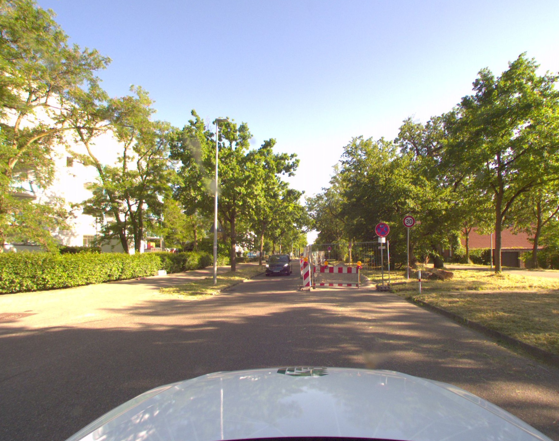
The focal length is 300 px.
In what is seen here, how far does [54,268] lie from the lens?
13.1 metres

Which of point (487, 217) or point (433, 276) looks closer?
point (433, 276)

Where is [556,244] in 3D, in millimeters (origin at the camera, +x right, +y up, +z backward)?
(21756, -1816, -22537)

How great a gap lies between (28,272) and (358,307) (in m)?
12.6

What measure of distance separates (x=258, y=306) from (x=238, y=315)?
1.36m

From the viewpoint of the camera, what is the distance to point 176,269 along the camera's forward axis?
24230mm

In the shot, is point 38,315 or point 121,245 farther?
point 121,245

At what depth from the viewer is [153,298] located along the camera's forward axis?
38.0 feet

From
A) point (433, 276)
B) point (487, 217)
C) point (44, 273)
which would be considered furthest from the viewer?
point (487, 217)

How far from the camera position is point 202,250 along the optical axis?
36.7 m

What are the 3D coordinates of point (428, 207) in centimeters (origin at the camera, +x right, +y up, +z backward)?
(973, 84, -1947)

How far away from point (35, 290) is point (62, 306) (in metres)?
4.27

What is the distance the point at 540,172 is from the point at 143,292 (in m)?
18.0

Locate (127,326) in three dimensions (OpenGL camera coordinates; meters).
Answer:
(-3.44, -2.42, -6.98)

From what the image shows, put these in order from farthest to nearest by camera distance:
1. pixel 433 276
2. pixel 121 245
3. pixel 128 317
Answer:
pixel 121 245 → pixel 433 276 → pixel 128 317

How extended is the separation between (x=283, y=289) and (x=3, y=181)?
14709 mm

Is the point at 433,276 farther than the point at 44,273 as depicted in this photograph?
Yes

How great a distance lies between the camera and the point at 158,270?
2137 cm

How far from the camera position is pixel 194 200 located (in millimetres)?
24517

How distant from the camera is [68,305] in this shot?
10.1 metres

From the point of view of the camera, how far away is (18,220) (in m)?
19.3

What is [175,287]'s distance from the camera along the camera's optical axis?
14.3 m

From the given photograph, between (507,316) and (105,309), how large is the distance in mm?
10641
